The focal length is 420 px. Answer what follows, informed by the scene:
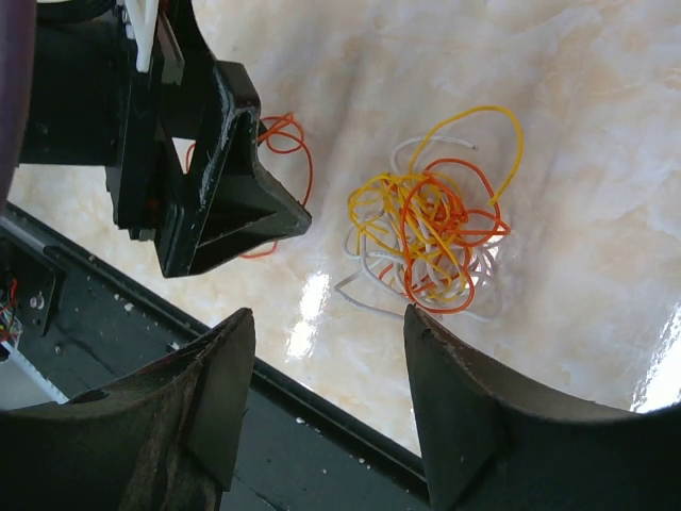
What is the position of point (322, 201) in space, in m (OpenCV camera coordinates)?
(-0.011, -0.036, 0.261)

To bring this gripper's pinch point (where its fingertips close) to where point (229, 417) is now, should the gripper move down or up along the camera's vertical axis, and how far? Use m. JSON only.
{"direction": "down", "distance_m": 0.022}

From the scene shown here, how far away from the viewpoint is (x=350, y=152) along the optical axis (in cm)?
25.2

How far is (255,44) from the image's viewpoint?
0.29 m

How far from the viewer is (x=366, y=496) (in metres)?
0.24

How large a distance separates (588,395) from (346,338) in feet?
0.42

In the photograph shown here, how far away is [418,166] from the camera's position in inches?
9.13

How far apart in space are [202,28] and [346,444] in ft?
1.03

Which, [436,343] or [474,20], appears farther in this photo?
[474,20]

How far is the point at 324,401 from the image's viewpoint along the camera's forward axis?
0.854 feet

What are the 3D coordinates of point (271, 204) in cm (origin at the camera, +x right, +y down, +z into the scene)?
(-3.3, -2.6, 20.4)

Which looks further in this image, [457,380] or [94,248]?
[94,248]

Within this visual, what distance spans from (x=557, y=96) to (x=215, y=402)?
0.20 metres

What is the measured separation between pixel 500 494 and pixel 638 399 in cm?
15.8

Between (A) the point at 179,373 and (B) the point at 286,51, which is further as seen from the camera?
(B) the point at 286,51

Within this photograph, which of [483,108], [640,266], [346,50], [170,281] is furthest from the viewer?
[170,281]

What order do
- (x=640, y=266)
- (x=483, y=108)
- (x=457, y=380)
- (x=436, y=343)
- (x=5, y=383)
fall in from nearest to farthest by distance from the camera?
1. (x=457, y=380)
2. (x=436, y=343)
3. (x=640, y=266)
4. (x=483, y=108)
5. (x=5, y=383)

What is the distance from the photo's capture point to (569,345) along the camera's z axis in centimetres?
19.5

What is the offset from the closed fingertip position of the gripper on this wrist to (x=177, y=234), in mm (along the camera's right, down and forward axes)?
(-63, -30, 21)

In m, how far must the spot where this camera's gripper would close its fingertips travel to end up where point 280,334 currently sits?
0.14

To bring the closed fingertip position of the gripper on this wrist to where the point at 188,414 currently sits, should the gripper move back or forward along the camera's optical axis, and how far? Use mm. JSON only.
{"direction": "back", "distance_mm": 70}

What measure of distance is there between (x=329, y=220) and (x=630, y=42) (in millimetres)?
172

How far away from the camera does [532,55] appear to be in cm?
20.5

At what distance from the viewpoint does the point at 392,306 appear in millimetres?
239

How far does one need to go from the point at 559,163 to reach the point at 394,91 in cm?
9.9

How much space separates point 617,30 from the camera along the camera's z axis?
18.8cm

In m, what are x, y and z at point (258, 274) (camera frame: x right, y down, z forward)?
(-0.056, 0.010, 0.285)
